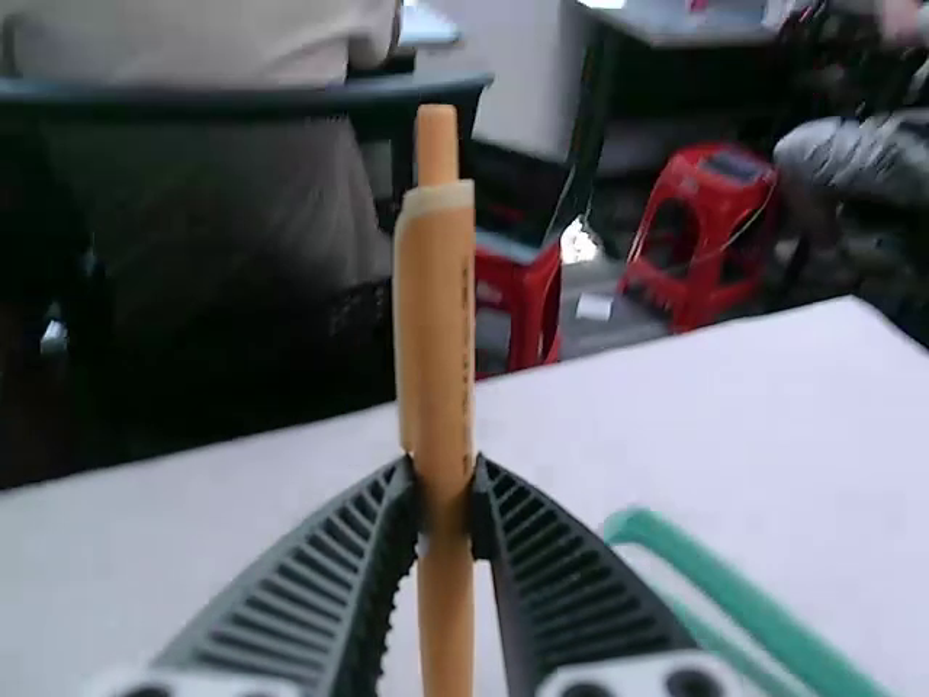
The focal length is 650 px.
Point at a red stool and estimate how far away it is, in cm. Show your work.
Pixel: (723, 188)
Edges: (643, 217), (764, 258)
Span in pixels = sqrt((764 - 643)^2 + (258 - 217)^2) = 128 px
Physical span: about 38.0 cm
Distance = focal length * physical span / span in pixels = 650 * 38.0 / 128 = 193.0 cm
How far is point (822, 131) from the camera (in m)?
1.683
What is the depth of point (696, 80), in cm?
232.0
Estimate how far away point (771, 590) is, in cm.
45.6
